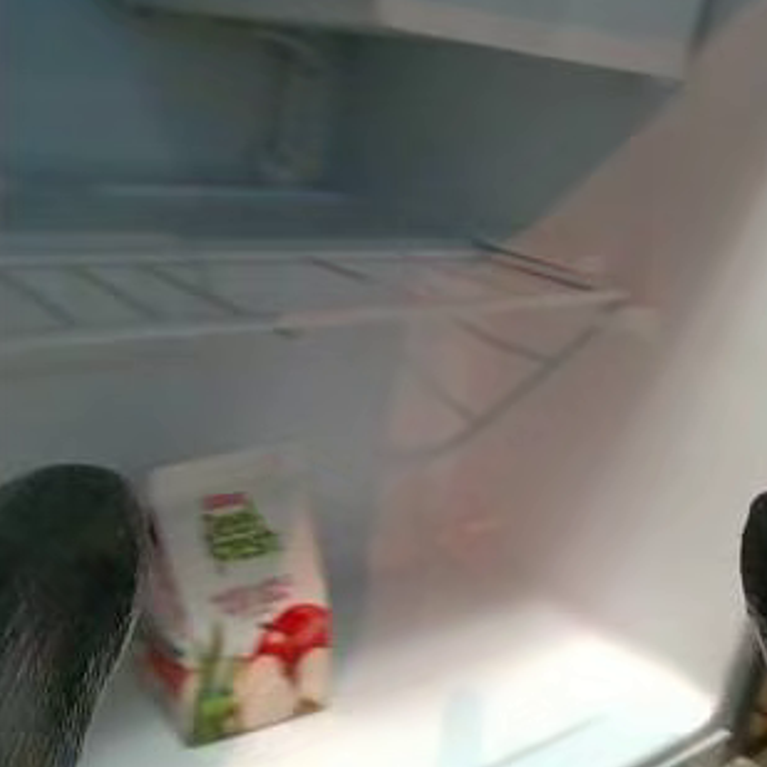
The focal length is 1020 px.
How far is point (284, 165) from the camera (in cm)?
59.2
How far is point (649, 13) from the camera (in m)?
0.410
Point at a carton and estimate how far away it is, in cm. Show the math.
Pixel: (234, 592)
Opposite edges: (209, 457), (254, 731)
Apparent span = √((254 - 209)² + (731 - 457)²) = 278 px
True span ≈ 11.4 cm
Distance = focal length × true span / apparent span = 1020 × 11.4 / 278 = 41.8 cm
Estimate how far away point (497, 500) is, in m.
0.559
